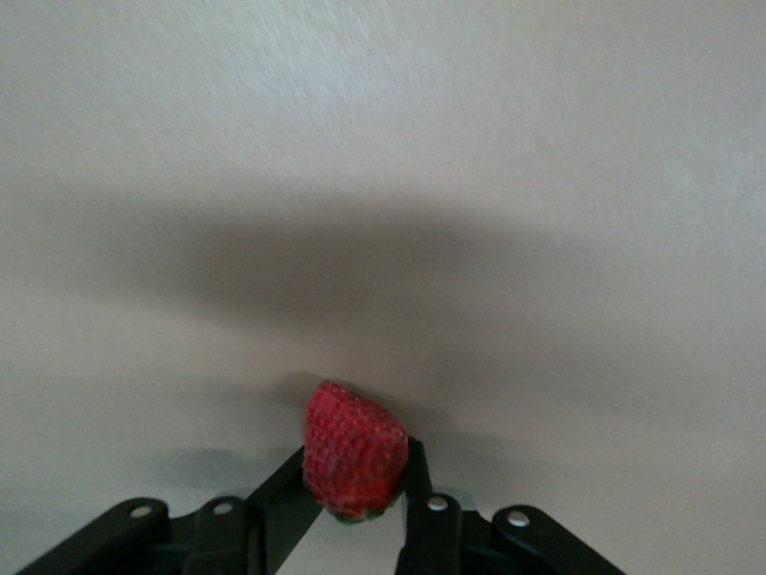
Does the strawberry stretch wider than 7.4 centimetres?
no
